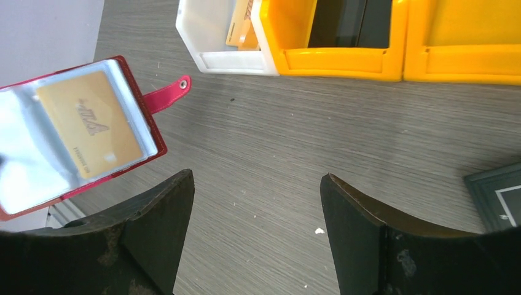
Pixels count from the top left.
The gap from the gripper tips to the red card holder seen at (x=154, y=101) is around 17 cm.
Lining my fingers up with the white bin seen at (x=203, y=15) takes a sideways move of 7 cm to the left.
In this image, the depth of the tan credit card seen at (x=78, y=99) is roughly 23 cm.
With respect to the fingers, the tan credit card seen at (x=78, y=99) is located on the left.
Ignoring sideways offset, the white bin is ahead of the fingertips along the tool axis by 25 cm.
